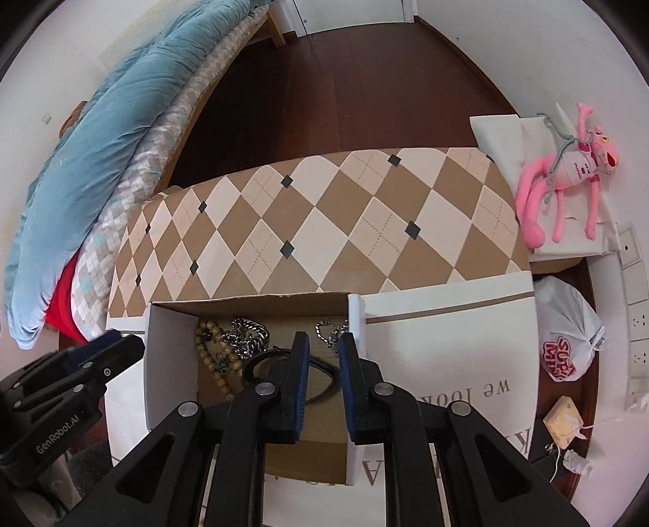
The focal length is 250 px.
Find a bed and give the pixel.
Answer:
[101, 142]

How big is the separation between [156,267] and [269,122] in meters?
0.982

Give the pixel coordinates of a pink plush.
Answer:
(570,170)

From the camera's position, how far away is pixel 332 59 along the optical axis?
1.133m

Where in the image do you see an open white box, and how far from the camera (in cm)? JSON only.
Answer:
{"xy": [169, 366], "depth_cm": 18.9}

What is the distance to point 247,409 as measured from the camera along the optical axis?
62 mm

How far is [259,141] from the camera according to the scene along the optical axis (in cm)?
98.6

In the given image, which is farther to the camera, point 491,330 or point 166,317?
point 166,317

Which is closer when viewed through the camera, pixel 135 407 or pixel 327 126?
pixel 135 407

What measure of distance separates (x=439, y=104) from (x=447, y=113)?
0.223 feet

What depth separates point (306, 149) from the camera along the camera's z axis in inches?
35.48

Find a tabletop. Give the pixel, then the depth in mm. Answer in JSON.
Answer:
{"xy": [448, 366], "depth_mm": 175}

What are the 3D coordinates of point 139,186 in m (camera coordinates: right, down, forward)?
(-0.387, -0.168, 0.408)

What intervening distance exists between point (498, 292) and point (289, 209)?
0.722 ft

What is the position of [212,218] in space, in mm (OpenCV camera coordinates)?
(-138, -57, 287)

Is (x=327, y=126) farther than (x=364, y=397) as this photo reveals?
Yes

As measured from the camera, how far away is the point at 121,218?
374mm

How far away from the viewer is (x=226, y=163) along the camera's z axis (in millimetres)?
991

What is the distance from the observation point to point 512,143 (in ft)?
1.546

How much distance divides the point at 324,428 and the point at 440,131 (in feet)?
3.253

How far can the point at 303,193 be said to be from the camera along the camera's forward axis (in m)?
0.262
